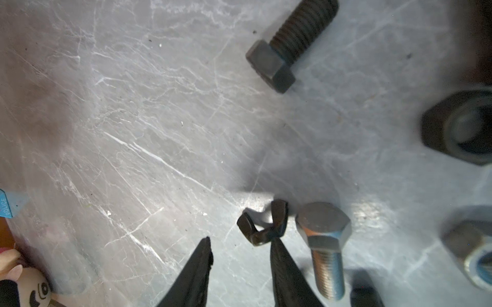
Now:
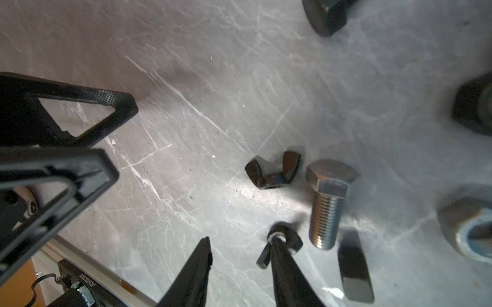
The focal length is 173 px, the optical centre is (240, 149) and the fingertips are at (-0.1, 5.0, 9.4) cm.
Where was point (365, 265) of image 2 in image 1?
[381, 305]
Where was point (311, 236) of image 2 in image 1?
[319, 288]
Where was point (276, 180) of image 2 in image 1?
[269, 236]
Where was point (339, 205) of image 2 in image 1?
[337, 257]
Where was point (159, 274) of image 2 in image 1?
out of view
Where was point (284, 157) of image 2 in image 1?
[272, 208]
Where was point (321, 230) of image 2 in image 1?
[327, 283]
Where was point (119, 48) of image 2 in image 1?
[97, 126]
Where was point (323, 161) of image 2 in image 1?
[311, 206]
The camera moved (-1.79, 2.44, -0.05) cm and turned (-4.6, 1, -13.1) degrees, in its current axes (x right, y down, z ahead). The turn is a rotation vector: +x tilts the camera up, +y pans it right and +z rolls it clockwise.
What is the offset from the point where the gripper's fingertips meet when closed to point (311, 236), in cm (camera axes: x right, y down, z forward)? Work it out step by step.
In image 1: (319, 288)
Lens distortion: small
Without the rotation = (319, 288) rotated by (4.6, -1, 13.1) degrees = (281, 278)
Parallax in y = 278 - 236 = 42 px
Pixels from centre = 278 - 149 = 129 px
Depth = (focal length * move down - pixels from centre * move ahead) / parallax = (173 * 2.44 - 129 * (-0.05)) / 42 = (422.12 - (-6.45)) / 42 = 428.57 / 42 = 10.2 cm
Right of the camera ~ 4.2 cm
Down from the camera ~ 4.9 cm
From the fingertips = (right, down, depth) - fingertips = (4.2, 4.9, 10.2) - (-0.1, 5.0, 9.4) = (4.3, -0.1, 0.8) cm
Between the fingers? maybe
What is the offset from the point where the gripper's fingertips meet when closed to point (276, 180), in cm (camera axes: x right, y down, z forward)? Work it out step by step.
In image 1: (269, 236)
Lens distortion: small
Without the rotation = (269, 236) rotated by (4.6, -1, 13.1) degrees = (247, 223)
Parallax in y = 223 - 180 = 43 px
Pixels from centre = 223 - 149 = 74 px
Depth = (focal length * move down - pixels from centre * move ahead) / parallax = (173 * 2.44 - 74 * (-0.05)) / 43 = (422.12 - (-3.7)) / 43 = 425.82 / 43 = 9.9 cm
Right of the camera = (x - centre x) * depth / focal length = (276 - 240) * 9.9 / 173 = 2.1 cm
Down from the camera = (y - centre y) * depth / focal length = (180 - 149) * 9.9 / 173 = 1.8 cm
From the fingertips = (right, down, depth) - fingertips = (2.1, 1.8, 9.9) - (-0.1, 5.0, 9.4) = (2.2, -3.2, 0.5) cm
Between the fingers? no
